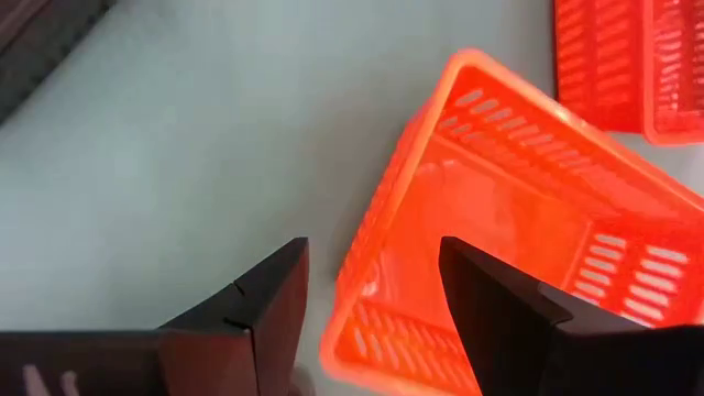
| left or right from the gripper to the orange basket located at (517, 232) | right |
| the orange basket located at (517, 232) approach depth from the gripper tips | 3 in |
